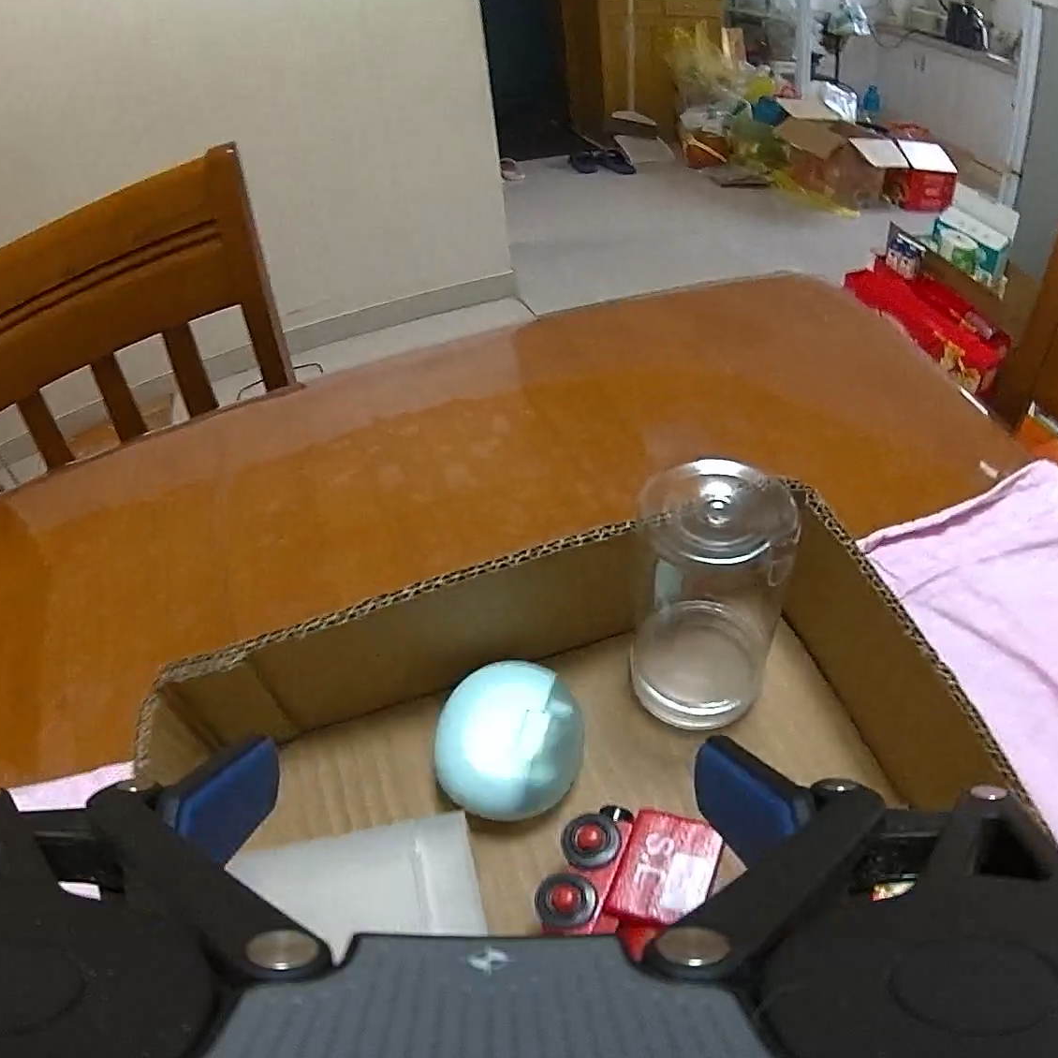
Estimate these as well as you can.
Hey, the place where the cardboard box near [403, 596] is: how would the pale blue ball near [510, 753] have to move to get there, in the camera's left/right, up/down and forward/back? [centimetres] Positive means right and up and forward. Answer in JSON. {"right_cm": -3.5, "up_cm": 5.0, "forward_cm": 0.9}
is the pale blue ball too wide for a gripper opening of 12 centimetres? Answer in JSON. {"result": false}
